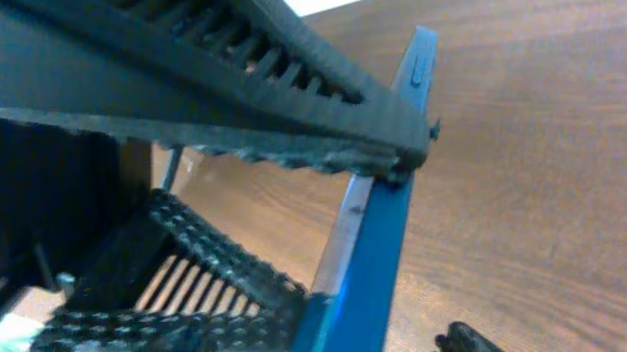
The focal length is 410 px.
Would pixel x=468, y=20 be farther from the viewpoint than pixel x=211, y=244?
(A) No
(B) Yes

(B) Yes

Tell which is farther away: pixel x=626, y=223 or pixel x=79, y=139.
(A) pixel x=626, y=223
(B) pixel x=79, y=139

(A) pixel x=626, y=223

Which object, pixel x=596, y=241 or pixel x=50, y=342, has more distance to the camera?
(A) pixel x=596, y=241
(B) pixel x=50, y=342

(A) pixel x=596, y=241

Say the depth of pixel x=493, y=322.
(A) 1.269 metres
(B) 0.608 metres
(C) 0.291 metres

(C) 0.291 metres

